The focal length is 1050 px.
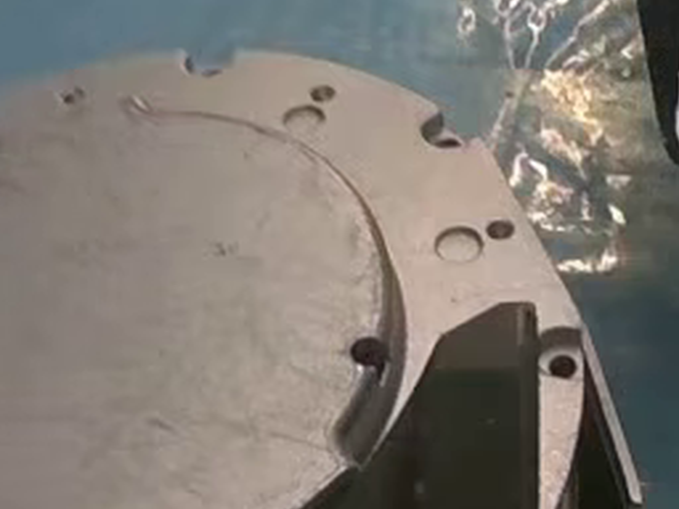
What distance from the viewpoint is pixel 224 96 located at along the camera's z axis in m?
0.133

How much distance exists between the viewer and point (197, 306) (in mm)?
109

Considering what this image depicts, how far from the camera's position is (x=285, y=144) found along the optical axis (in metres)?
0.124

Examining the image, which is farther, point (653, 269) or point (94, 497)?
point (653, 269)

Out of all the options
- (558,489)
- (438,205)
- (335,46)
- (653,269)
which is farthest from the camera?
(335,46)

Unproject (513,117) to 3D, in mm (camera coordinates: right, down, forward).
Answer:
(34, -26, 199)

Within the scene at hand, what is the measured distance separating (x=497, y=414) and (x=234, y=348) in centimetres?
3.5

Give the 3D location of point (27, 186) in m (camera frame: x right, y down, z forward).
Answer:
(-0.035, -0.008, 0.125)

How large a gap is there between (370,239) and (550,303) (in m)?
0.020

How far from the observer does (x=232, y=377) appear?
103 mm

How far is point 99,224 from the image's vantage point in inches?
4.69

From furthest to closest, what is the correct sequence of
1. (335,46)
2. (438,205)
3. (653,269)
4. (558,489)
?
(335,46)
(653,269)
(438,205)
(558,489)

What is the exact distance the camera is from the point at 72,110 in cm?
13.5

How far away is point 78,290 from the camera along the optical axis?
0.113m

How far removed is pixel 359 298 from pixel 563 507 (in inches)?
1.15

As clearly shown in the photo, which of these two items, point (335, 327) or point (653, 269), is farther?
point (653, 269)

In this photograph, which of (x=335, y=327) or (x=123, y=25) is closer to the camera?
(x=335, y=327)

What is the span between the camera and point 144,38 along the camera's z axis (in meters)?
0.228

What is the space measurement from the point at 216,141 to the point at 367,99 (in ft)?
0.063

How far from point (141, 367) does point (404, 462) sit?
0.037 metres

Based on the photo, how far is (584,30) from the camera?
216 mm

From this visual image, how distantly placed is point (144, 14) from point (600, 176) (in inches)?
4.25

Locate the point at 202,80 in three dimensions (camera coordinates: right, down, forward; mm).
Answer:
(-17, -22, 136)
